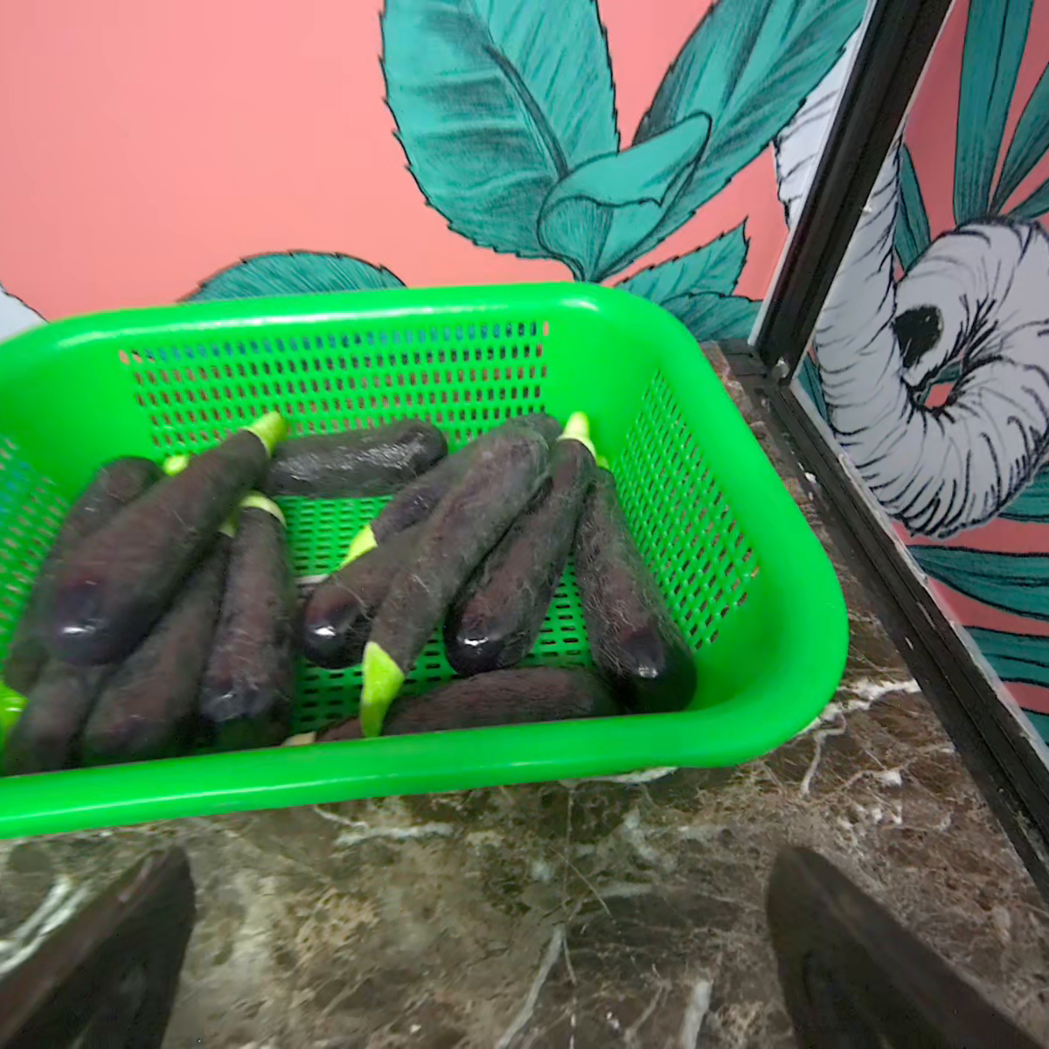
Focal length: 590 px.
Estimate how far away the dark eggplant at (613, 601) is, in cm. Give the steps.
Physical size ≈ 3.5 cm
Edges: (584, 614), (655, 583)
Size in the image = √((655 − 584)² + (614 − 583)²) = 77 px
Depth = focal length × physical size / size in the image = 590 × 3.5 / 77 = 26.8 cm
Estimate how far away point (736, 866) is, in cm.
23.8
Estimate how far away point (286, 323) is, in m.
0.328
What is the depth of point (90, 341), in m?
0.321
